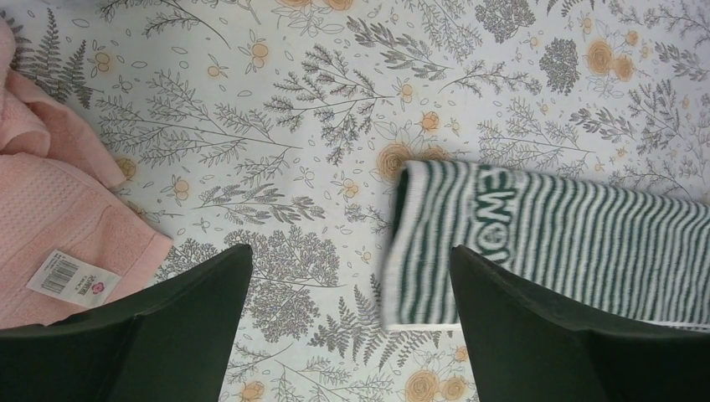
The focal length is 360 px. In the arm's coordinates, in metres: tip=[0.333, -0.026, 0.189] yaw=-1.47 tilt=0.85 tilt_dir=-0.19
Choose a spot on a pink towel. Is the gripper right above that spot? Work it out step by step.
Pink towel: pixel (63, 215)
Spot straight below the gripper: (290, 212)
Error right in the image ≈ -0.162 m
Error up in the image ≈ 0.003 m
Image right, in the arm's axes = (cos(yaw), sin(yaw)) = (cos(-1.47), sin(-1.47)) = (0.101, -0.995)
Image up, in the arm's axes = (-sin(yaw), cos(yaw)) = (0.995, 0.101)
Move = error right × image right + error up × image up = -0.162 × (0.101, -0.995) + 0.003 × (0.995, 0.101) = (-0.013, 0.161) m
Target = tip + move = (0.333, -0.026) + (-0.013, 0.161) = (0.320, 0.135) m
Distance to move = √((-0.013)² + 0.161²) = 0.162 m
Lined up (within 0.02 m)? 0.162 ≥ 0.02, so no
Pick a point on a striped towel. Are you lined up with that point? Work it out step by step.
Striped towel: pixel (602, 242)
Spot straight below the gripper: (290, 212)
Error right in the image ≈ 0.385 m
Error up in the image ≈ -0.047 m
Image right, in the arm's axes = (cos(yaw), sin(yaw)) = (cos(-1.47), sin(-1.47)) = (0.101, -0.995)
Image up, in the arm's axes = (-sin(yaw), cos(yaw)) = (0.995, 0.101)
Move = error right × image right + error up × image up = 0.385 × (0.101, -0.995) + (-0.047) × (0.995, 0.101) = (-0.008, -0.388) m
Target = tip + move = (0.333, -0.026) + (-0.008, -0.388) = (0.325, -0.414) m
Distance to move = √((-0.008)² + (-0.388)²) = 0.388 m
Lined up (within 0.02 m)? 0.388 ≥ 0.02, so no
